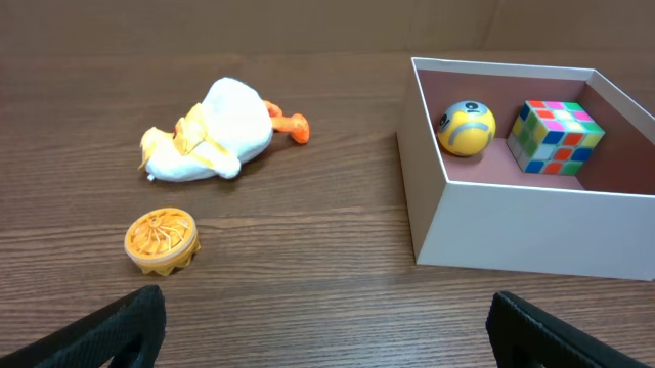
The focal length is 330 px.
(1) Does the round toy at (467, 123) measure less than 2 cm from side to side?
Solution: No.
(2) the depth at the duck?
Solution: About 30.2 cm.
